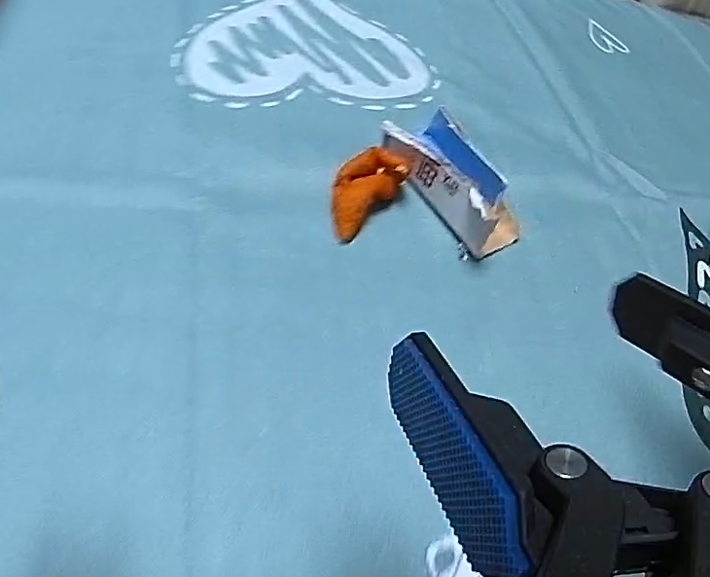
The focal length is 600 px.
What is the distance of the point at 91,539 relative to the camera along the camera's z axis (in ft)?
0.60

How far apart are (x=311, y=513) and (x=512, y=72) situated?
1.060 ft

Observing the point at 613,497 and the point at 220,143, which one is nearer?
the point at 613,497

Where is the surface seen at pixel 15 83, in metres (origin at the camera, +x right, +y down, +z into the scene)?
(-0.190, -0.114, 0.283)

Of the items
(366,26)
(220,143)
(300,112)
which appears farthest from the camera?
(366,26)

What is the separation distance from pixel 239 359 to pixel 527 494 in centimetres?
17.0

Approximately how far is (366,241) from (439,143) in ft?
0.23

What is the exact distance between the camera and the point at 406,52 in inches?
14.91

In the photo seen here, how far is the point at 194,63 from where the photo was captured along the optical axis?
324mm

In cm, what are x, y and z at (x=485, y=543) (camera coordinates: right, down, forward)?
(2.1, 3.8, 8.2)

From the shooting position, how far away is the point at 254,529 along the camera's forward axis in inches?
7.95

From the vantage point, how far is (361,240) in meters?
0.28

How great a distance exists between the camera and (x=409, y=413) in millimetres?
116

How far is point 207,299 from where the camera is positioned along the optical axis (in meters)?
0.25

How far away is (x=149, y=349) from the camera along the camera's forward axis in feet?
0.74

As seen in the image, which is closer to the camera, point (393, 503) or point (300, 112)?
point (393, 503)

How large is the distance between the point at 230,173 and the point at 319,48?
0.420ft

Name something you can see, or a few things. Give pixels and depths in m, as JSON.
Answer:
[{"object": "light blue tablecloth", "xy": [143, 264], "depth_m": 0.247}, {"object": "orange peel", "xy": [364, 188], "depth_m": 0.280}]
